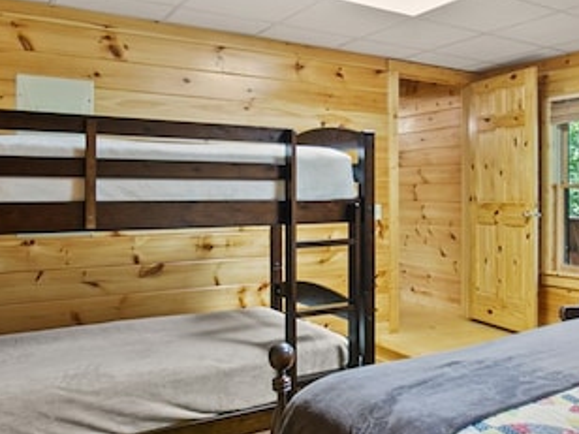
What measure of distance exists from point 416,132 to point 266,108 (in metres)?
2.23

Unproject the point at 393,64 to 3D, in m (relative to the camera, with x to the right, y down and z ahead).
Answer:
(0.85, -1.23, 4.63)

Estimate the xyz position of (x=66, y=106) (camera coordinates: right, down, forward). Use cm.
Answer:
(-125, -65, 367)

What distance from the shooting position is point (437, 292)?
5.62 m

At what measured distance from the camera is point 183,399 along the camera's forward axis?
7.71 feet

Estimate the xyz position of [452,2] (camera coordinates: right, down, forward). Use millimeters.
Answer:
(927, -1220, 3202)

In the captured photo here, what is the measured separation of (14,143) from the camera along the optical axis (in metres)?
2.19

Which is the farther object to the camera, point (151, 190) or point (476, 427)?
point (151, 190)

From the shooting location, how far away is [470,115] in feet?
16.5

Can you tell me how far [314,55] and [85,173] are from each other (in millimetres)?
2519

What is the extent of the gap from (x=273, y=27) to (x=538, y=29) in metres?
1.74

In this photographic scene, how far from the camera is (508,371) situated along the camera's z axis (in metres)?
1.56

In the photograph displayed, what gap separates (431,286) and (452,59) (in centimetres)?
227

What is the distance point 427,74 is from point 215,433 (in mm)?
3462

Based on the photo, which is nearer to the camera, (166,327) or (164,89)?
(166,327)

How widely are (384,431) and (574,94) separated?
3.79 metres

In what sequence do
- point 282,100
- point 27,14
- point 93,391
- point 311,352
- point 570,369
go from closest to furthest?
point 570,369, point 93,391, point 311,352, point 27,14, point 282,100

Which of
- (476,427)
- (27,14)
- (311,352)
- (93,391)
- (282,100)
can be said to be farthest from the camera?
(282,100)

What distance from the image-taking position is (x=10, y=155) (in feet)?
7.13

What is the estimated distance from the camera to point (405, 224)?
605cm

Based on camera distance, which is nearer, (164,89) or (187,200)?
(187,200)

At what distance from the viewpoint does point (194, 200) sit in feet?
7.85

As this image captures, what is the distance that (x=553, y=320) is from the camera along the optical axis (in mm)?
4371
